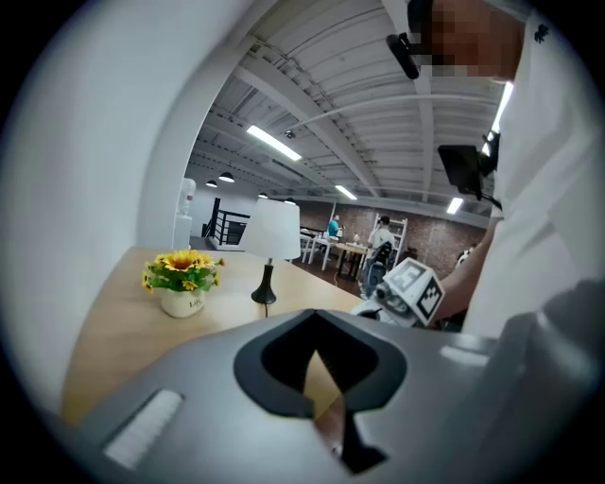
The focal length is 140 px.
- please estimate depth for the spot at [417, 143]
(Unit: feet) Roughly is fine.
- 6 feet
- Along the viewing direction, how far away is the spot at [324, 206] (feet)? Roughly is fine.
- 16 feet
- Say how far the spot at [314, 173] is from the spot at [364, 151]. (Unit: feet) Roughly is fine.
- 6 feet
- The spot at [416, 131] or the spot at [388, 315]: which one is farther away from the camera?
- the spot at [416, 131]
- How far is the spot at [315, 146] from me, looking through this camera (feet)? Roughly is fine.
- 10 feet
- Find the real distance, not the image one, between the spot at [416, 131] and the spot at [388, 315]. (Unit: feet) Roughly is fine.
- 9 feet
